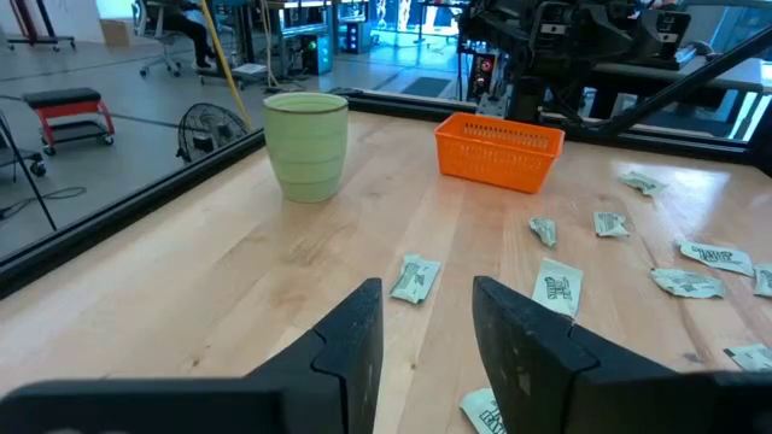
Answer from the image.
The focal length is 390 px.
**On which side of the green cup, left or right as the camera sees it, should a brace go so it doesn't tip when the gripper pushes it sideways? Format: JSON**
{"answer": "left"}

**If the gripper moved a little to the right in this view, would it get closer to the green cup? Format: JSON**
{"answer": "no"}

